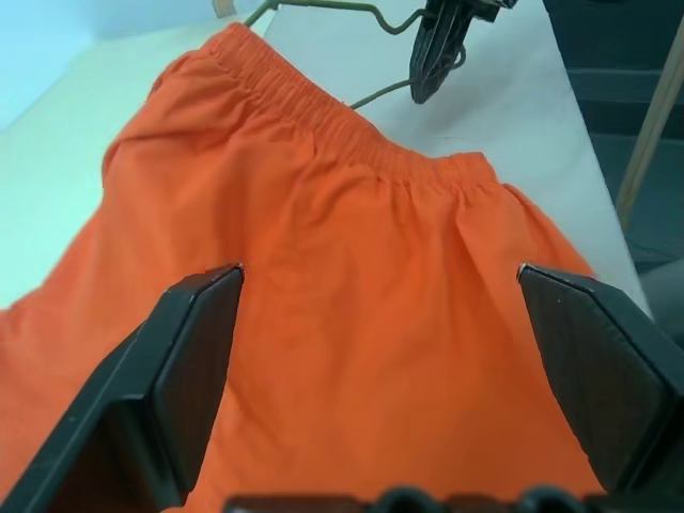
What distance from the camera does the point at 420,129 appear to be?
1.394 ft

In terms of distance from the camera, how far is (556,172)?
35.0 cm

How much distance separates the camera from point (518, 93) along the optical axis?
43.0 centimetres

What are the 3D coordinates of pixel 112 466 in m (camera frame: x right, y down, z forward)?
(-0.034, 0.031, 0.061)

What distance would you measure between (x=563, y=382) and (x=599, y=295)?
0.020 m

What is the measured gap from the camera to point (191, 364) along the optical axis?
7.0 cm

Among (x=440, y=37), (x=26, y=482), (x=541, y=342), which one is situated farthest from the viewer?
(x=440, y=37)

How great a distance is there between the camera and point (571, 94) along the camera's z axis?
16.18 inches

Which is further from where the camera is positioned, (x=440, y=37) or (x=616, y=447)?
(x=440, y=37)

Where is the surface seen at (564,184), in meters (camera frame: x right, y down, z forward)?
(0.180, -0.059, 0.338)

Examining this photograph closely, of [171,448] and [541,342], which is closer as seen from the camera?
[171,448]

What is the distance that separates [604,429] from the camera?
72 millimetres

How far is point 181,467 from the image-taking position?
66 mm

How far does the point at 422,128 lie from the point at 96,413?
1.359ft

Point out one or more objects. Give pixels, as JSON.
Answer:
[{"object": "orange cloth", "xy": [354, 298]}]

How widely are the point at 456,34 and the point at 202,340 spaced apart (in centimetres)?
32.1

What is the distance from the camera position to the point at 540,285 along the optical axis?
3.82 inches
